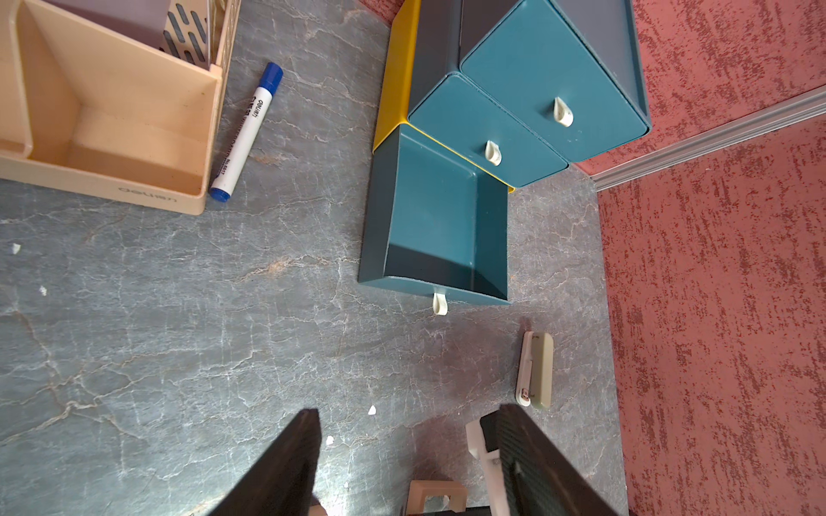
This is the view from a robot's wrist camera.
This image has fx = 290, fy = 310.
What is the two-direction offset between the gripper axis and the marker pen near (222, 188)?
1: 15.9cm left, then 2.4cm down 2: 15.9cm left, then 2.4cm up 3: 15.9cm right, then 2.4cm down 4: 15.9cm right, then 2.4cm up
2
Is the drawer near (529, 61) on the left or right of the gripper as seen in the photo?
1: left 2: right
2
How far forward along the approach axis does the marker pen sit relative to the gripper's fingertips?
1: 9.8cm 2: 18.2cm
2
How much up-down offset separates the drawer near (529, 61) from the TCP's approach line in the tool frame?
1: 11.3cm down 2: 11.3cm up
2
